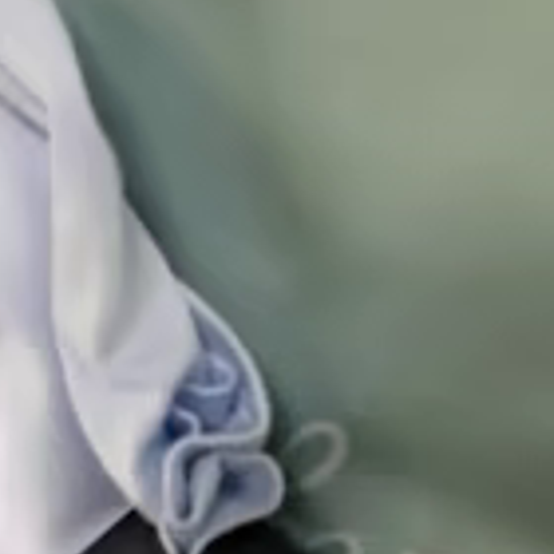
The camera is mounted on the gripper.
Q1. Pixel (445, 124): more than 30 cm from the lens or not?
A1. No.

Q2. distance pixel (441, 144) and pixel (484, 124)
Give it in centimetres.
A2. 0.6 cm.

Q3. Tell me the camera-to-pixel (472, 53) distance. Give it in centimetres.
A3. 10.9 cm.

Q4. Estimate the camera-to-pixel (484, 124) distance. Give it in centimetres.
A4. 11.2 cm.

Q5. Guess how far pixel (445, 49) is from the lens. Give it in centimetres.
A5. 11.0 cm.

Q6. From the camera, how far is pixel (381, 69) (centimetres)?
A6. 11.4 cm.

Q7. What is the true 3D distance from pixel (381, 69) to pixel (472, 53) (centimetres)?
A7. 1.1 cm.

